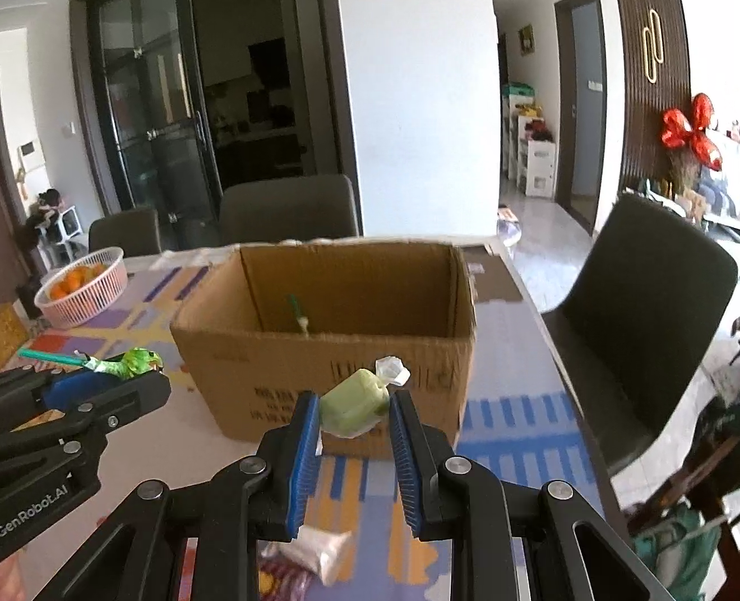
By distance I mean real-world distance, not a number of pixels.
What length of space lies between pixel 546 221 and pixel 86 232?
3625 millimetres

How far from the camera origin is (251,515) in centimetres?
6.1

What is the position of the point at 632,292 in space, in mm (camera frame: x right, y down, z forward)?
(543, -18, 562)

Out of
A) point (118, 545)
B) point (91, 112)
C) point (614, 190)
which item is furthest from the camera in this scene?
point (614, 190)

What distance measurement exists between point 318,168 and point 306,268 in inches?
55.70

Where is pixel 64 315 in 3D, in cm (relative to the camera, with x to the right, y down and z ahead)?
(-63.7, 2.9, 51.4)

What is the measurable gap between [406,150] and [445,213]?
1.062ft

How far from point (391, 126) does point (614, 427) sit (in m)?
1.270

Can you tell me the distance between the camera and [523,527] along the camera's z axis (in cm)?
6.1

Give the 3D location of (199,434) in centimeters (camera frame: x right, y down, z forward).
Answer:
(-19.0, 15.0, 33.2)

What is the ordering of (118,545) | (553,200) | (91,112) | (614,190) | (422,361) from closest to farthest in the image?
1. (118,545)
2. (422,361)
3. (91,112)
4. (614,190)
5. (553,200)

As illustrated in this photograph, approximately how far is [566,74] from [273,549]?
384.2 cm

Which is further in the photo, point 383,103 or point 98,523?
point 383,103

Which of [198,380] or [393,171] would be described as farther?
[393,171]

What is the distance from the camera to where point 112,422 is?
0.103 meters

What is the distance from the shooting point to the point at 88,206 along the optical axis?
158.0 cm

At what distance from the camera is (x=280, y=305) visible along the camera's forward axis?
39.5 cm

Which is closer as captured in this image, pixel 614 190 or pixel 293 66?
pixel 293 66

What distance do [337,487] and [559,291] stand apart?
6.455 ft

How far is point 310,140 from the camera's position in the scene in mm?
1582

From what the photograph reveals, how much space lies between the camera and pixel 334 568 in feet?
0.675

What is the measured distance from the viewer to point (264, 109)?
3205 millimetres

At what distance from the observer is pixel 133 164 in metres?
1.564
